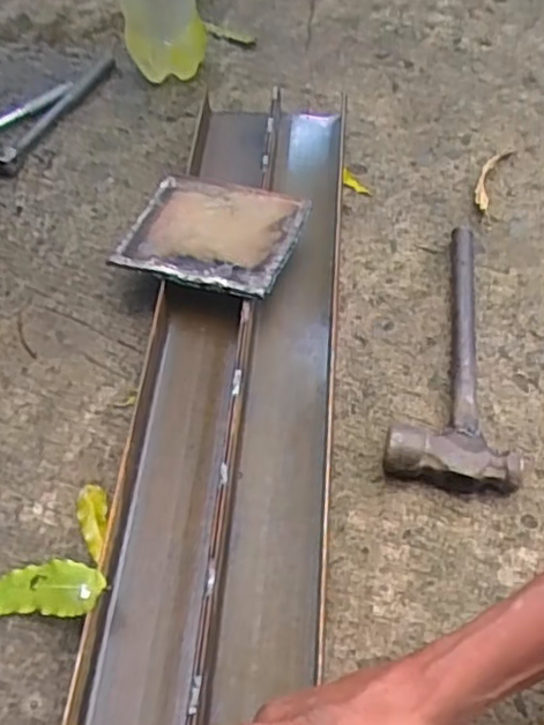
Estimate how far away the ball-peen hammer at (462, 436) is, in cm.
63.2
